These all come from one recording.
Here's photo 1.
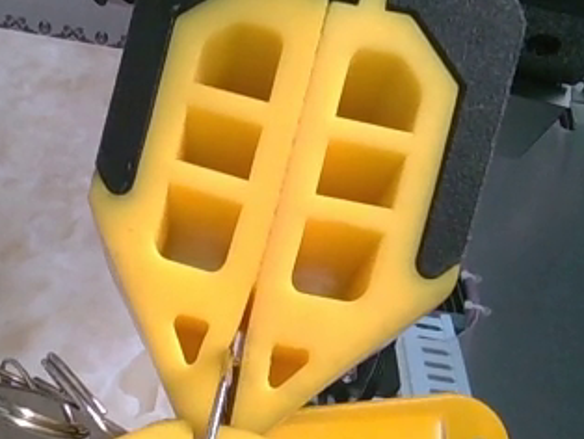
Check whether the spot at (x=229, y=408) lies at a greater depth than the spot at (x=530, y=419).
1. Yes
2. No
2. No
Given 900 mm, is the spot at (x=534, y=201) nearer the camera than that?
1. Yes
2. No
1. Yes
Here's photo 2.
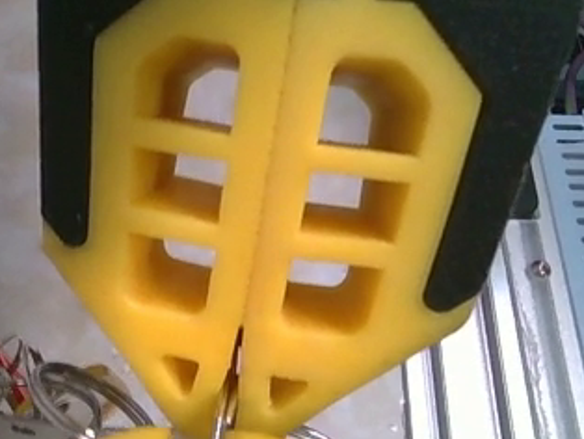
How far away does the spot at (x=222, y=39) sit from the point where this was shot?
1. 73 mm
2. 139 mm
1. 73 mm
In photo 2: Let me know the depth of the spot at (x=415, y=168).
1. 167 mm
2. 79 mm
2. 79 mm
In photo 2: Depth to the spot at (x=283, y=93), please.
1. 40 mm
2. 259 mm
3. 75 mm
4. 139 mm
3. 75 mm
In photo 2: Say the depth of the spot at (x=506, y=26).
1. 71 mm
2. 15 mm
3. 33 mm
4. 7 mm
1. 71 mm
